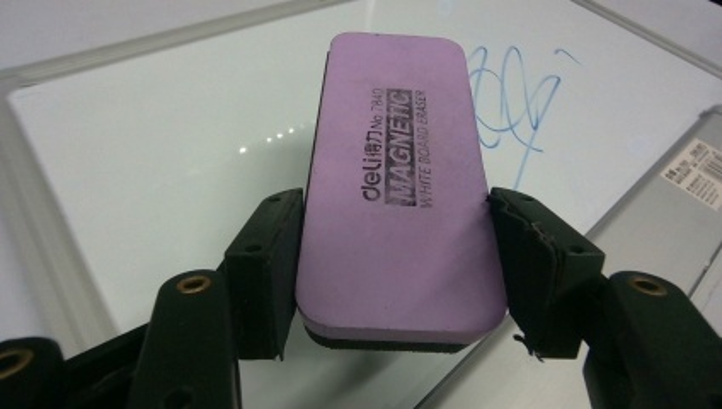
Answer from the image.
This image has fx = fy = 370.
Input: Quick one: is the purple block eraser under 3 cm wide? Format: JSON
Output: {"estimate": false}
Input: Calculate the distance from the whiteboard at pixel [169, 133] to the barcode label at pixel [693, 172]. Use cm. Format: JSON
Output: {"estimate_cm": 28.7}
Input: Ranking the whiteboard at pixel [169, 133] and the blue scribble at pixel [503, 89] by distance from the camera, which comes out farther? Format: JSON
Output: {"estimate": "blue scribble"}
